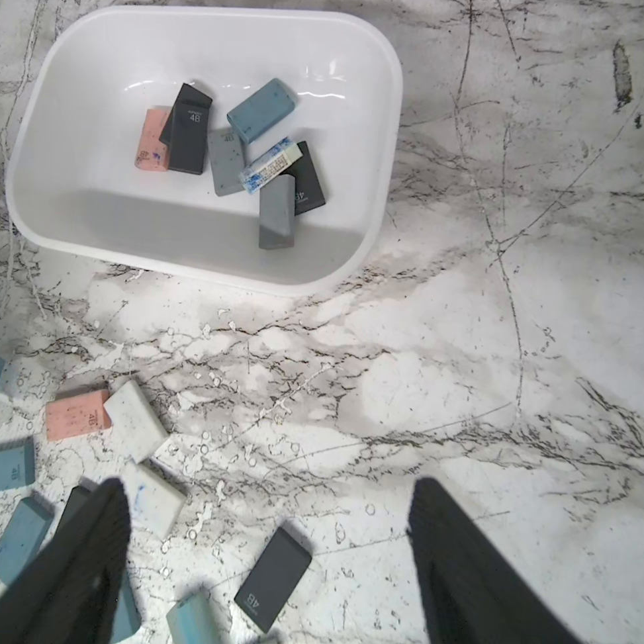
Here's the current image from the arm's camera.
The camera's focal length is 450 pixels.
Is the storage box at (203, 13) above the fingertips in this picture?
yes

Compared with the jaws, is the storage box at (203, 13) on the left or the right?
left

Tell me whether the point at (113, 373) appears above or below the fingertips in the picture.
above

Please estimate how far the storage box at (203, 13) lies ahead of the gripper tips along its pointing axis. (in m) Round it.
roughly 0.27 m

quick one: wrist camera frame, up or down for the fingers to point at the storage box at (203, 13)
up

